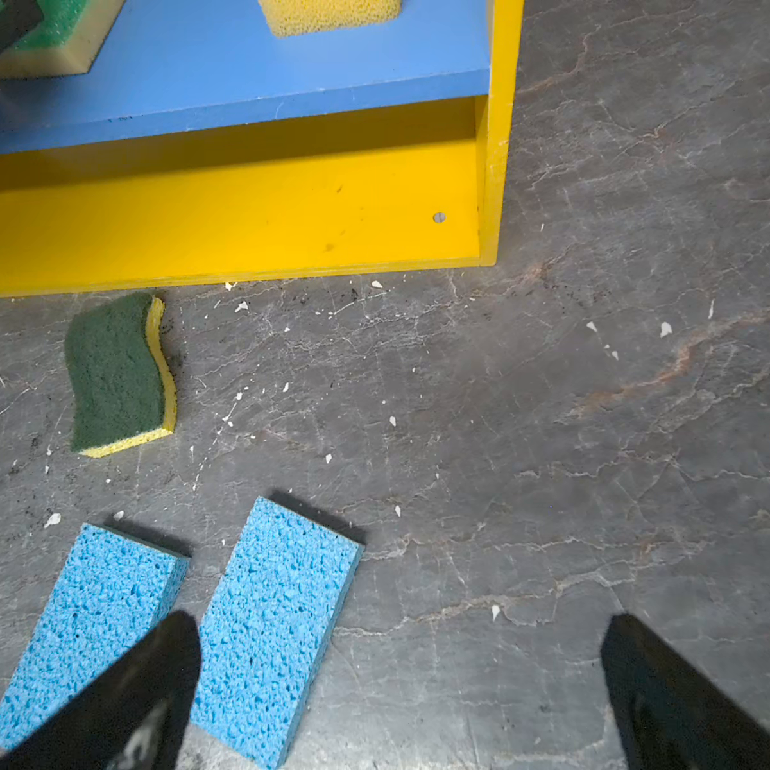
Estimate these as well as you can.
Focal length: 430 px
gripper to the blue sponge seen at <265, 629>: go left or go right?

left

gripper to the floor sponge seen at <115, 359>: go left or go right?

left

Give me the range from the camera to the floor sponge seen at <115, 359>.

about 12.7 inches

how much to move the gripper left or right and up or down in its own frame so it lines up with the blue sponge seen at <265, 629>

3.4 inches left, then 5.8 inches down

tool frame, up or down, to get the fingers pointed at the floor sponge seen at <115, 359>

down

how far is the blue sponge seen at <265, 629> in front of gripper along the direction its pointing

about 4.2 inches

